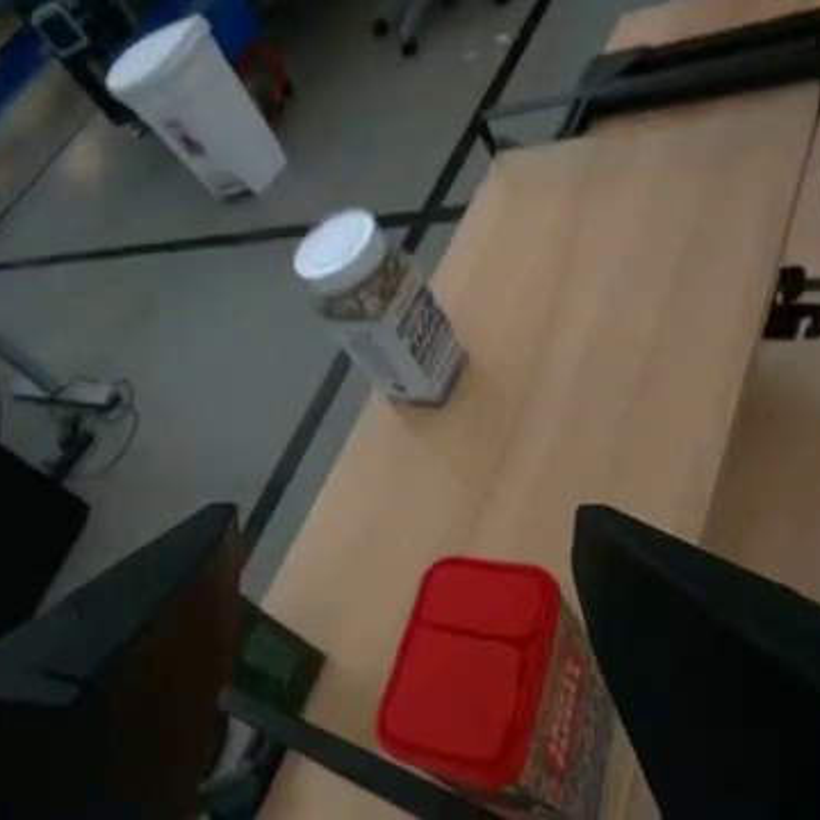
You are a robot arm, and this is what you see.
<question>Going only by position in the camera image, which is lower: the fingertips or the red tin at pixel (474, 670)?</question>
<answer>In the camera image, the red tin at pixel (474, 670) appears lower than the fingertips.</answer>
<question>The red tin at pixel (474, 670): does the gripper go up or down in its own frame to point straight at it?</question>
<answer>In the tool frame, the vertical direction toward the red tin at pixel (474, 670) is down.</answer>
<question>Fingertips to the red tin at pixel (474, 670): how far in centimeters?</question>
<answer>The red tin at pixel (474, 670) sits 12.3 cm from the gripper's fingertips.</answer>
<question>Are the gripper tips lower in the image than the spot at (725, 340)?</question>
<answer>Yes.</answer>
